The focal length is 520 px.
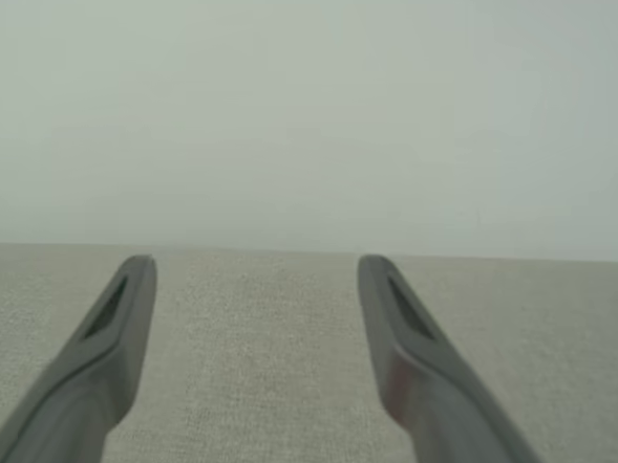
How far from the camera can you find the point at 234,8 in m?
0.591

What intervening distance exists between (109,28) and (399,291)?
0.630 metres

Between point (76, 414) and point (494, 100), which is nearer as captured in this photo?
point (76, 414)

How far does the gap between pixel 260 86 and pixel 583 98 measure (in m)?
0.366

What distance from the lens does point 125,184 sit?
0.686m

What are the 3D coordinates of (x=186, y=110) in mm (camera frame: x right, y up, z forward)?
(-157, 155, 640)

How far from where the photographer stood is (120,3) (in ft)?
1.953

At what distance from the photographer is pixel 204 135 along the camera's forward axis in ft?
2.138

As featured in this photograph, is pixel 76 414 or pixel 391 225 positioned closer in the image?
pixel 76 414

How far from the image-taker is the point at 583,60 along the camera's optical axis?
0.590 meters

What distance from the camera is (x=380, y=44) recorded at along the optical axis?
59.7cm

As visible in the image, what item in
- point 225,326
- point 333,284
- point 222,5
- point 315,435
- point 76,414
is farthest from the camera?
point 222,5

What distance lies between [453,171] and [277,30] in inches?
10.63

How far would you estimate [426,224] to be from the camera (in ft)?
2.229

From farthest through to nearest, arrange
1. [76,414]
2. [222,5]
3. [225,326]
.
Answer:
[222,5] > [225,326] > [76,414]

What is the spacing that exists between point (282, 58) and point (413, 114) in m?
0.169

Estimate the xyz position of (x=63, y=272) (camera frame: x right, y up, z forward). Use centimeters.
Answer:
(-22.1, -3.7, 43.9)

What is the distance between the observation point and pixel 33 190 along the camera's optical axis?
2.298 feet

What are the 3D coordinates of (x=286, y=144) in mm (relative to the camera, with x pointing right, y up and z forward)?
(-30, 111, 649)

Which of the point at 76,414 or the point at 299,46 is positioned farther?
the point at 299,46

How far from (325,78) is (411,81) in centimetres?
9.9

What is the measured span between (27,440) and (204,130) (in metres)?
0.615

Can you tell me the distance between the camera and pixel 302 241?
0.700 metres
